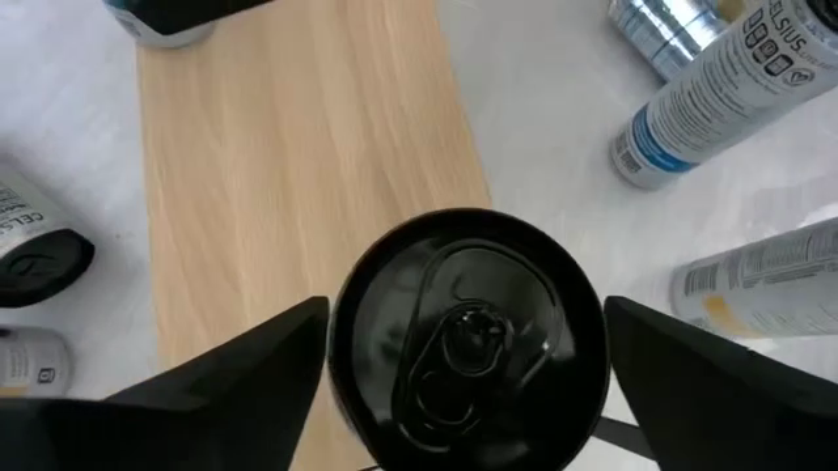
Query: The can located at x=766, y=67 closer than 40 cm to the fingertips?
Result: Yes
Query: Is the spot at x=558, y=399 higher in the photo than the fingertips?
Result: No
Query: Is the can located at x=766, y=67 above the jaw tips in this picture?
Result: Yes
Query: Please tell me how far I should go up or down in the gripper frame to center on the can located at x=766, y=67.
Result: 6.4 cm up
